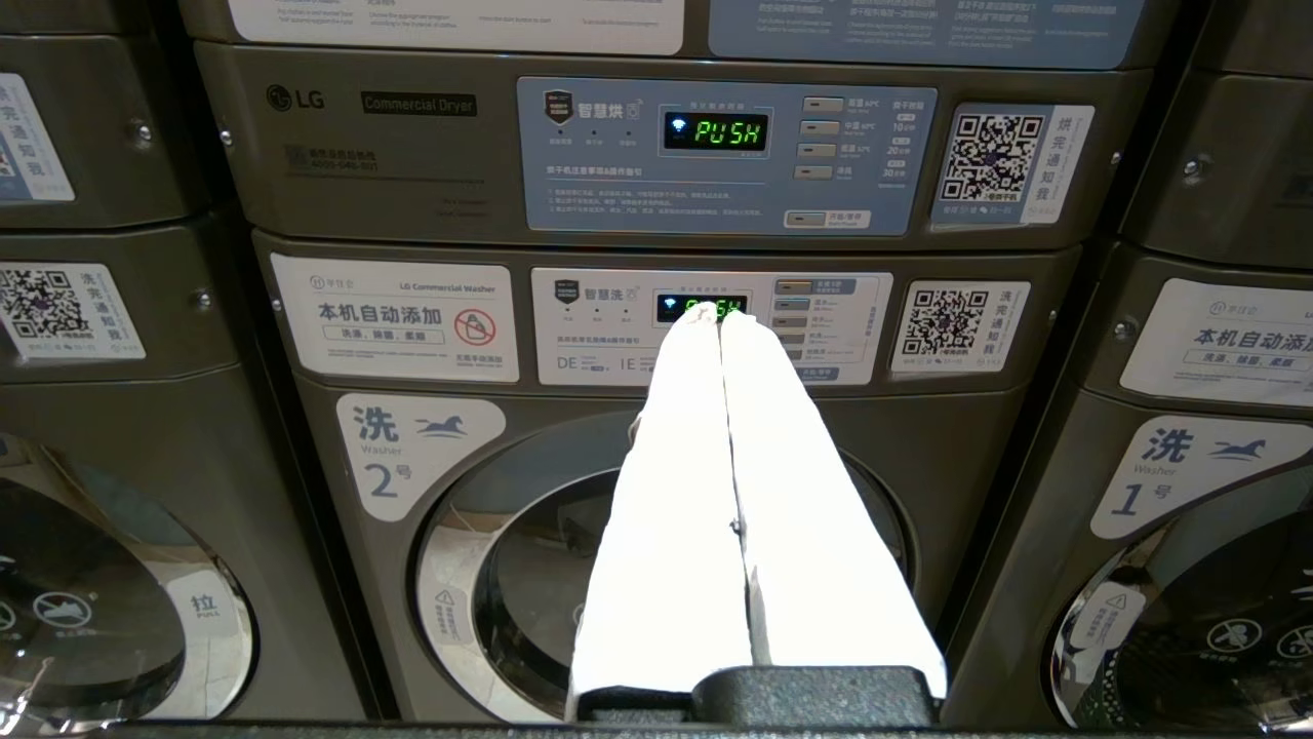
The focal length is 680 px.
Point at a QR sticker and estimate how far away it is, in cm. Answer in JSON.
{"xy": [996, 140], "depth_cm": 47.1}
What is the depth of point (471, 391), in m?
0.556
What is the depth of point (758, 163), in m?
0.462
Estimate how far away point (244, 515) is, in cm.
65.7
